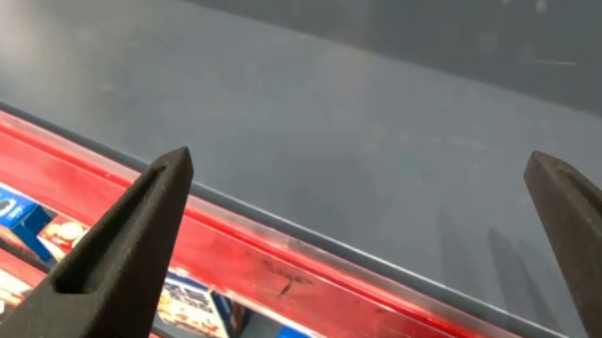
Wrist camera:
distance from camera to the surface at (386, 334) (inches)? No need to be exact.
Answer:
7 inches
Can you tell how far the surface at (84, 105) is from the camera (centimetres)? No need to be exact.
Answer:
24 centimetres
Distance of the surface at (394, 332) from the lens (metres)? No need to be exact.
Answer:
0.17 metres
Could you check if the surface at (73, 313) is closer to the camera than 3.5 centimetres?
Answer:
No
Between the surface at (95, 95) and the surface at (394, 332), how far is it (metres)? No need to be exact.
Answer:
0.20 metres
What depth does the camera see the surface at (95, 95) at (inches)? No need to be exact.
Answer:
10 inches
